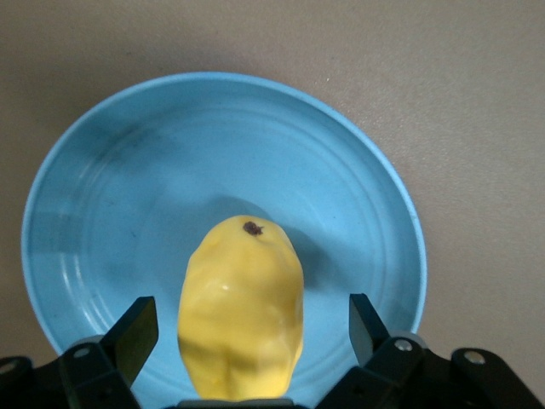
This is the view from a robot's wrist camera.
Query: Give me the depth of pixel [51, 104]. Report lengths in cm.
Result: It's about 16.9 centimeters away.
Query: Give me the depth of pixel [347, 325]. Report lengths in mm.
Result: Estimated at 172 millimeters.
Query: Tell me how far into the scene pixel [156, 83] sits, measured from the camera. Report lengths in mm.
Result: Maybe 138 millimeters.
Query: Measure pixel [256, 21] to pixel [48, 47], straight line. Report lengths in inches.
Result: Roughly 4.2 inches in a straight line.
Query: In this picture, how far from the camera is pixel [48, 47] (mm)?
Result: Close to 163 millimeters.
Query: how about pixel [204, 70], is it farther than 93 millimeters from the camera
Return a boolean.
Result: True
